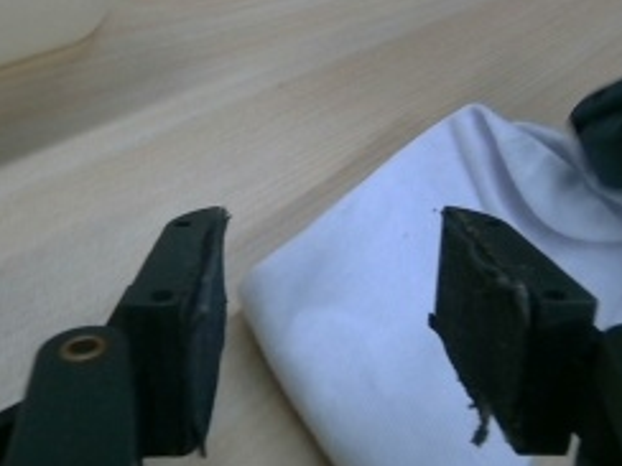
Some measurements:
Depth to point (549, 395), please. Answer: Around 2.9 inches
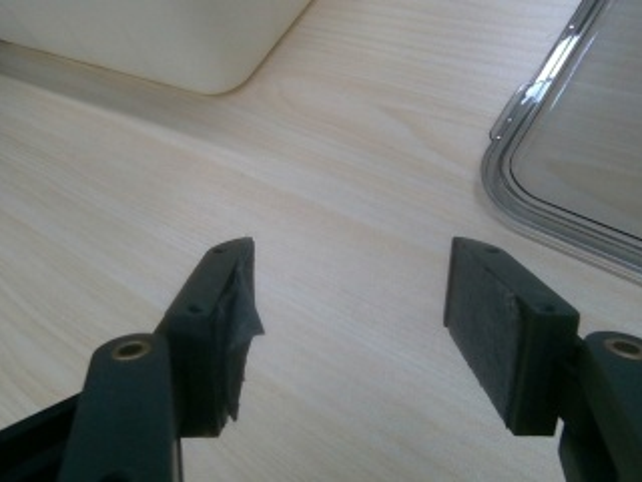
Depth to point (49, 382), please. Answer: Around 7.4 inches
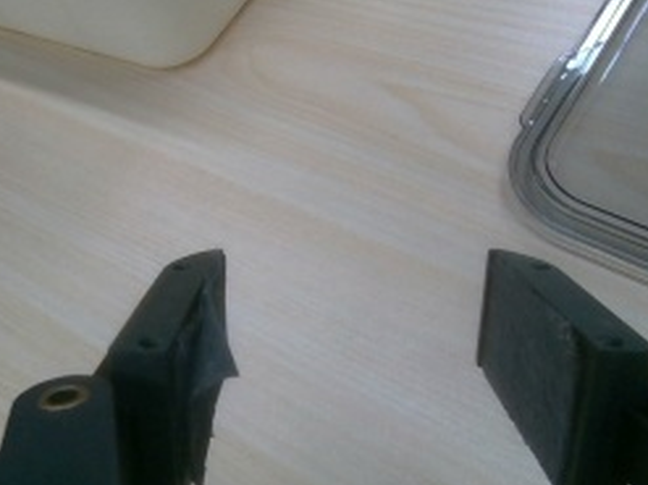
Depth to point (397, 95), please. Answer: Around 9.3 inches
